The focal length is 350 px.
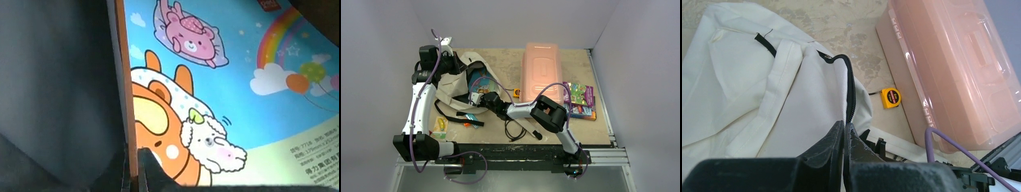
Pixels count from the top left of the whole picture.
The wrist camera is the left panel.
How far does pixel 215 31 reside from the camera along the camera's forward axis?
203mm

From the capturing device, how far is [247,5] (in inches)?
8.75

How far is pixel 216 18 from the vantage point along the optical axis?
8.19 inches

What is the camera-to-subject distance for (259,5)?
226 mm

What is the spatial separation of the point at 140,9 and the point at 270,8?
3.68 inches

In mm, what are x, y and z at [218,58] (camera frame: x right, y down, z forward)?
(26, -21, 196)

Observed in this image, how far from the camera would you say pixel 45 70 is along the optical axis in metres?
0.169

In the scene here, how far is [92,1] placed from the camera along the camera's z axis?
180 mm

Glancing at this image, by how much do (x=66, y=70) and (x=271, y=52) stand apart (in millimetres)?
120

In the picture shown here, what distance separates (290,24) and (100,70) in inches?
5.03

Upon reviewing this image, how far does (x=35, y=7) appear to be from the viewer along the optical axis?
0.172 metres

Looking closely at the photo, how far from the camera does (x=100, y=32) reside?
0.587 feet

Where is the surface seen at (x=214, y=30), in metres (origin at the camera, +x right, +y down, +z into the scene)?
(0.025, -0.038, 0.203)

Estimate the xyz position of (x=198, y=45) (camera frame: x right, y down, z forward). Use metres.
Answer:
(0.016, -0.028, 0.193)

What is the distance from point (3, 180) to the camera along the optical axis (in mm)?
152
